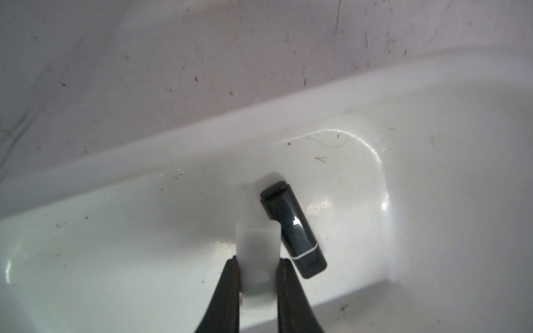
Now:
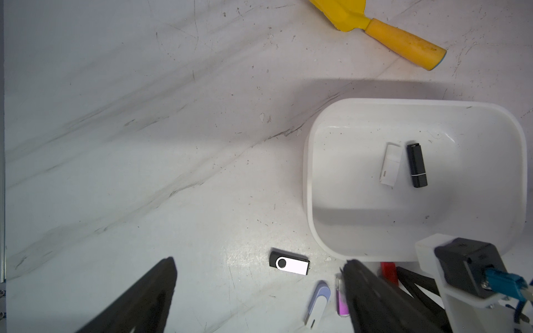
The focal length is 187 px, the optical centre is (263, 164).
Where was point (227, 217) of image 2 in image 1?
out of view
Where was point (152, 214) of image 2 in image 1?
out of view
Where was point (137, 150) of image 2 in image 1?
out of view
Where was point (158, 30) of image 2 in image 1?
out of view
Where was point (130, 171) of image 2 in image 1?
out of view
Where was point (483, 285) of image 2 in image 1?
moved
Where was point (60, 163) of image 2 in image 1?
out of view
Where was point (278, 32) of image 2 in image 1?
out of view
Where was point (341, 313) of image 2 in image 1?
out of view
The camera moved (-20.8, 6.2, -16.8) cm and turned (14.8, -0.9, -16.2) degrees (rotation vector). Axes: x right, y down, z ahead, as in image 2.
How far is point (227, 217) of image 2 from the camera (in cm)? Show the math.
In image 1: out of view, so can't triangulate
Estimated depth ≈ 25.8 cm
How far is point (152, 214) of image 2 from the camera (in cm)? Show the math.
In image 1: out of view, so can't triangulate
Estimated depth ≈ 25.4 cm
